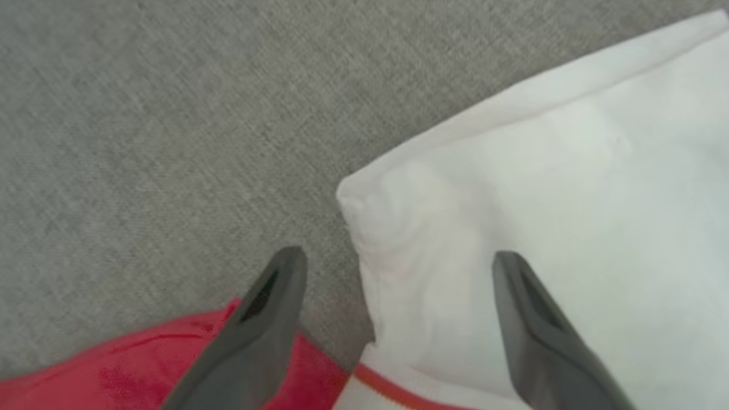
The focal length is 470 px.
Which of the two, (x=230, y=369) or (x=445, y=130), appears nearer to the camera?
(x=230, y=369)

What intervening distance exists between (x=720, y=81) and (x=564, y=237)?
5.4cm

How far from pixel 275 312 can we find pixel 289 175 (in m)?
0.047

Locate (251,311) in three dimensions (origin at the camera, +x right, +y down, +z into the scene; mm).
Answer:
(-21, 20, 86)

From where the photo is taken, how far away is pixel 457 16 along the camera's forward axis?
0.118 m

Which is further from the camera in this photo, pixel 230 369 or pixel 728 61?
pixel 728 61

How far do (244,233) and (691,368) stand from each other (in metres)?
0.118

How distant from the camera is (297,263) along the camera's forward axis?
0.099 metres

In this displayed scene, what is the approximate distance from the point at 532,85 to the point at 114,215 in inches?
4.57

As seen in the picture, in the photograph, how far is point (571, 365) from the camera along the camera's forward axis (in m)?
0.072

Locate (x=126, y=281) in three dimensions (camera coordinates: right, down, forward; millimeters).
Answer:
(-66, 21, 131)

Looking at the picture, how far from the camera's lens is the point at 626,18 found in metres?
0.115

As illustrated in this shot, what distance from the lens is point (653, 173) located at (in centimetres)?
11.0

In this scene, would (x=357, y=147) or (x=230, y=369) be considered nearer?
(x=230, y=369)

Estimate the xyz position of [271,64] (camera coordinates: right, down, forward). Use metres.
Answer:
(-0.024, -0.036, 0.123)

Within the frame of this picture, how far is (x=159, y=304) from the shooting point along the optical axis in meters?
0.130

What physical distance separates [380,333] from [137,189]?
7.6 centimetres

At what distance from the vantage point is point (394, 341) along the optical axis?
11.6 centimetres

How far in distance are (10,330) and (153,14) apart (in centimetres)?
10.2

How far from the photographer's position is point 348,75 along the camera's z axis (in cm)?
12.1

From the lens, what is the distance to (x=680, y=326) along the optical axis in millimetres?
110
